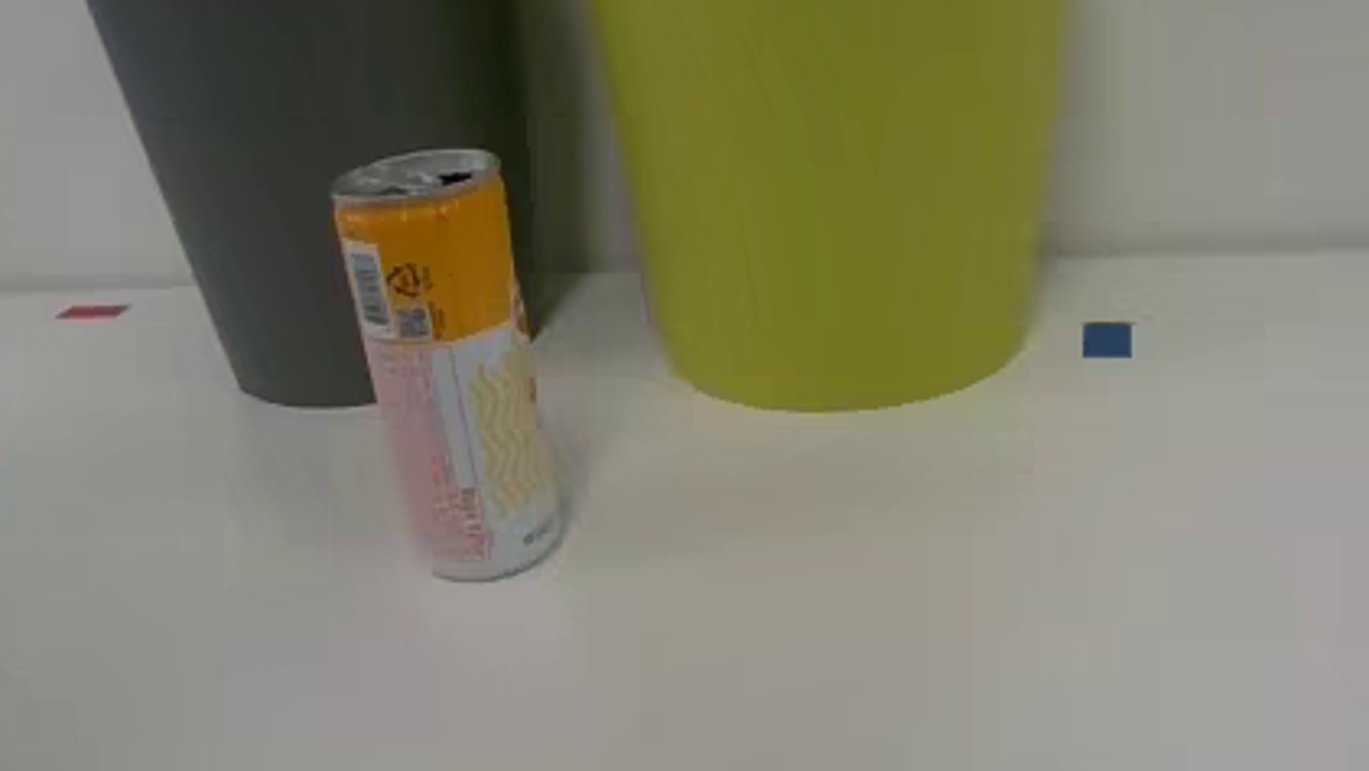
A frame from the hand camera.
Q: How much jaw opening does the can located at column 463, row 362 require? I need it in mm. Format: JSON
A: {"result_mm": 52}
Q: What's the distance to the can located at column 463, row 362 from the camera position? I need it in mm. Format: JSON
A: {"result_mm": 392}
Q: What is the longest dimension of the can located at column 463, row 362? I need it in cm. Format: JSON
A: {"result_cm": 14.3}
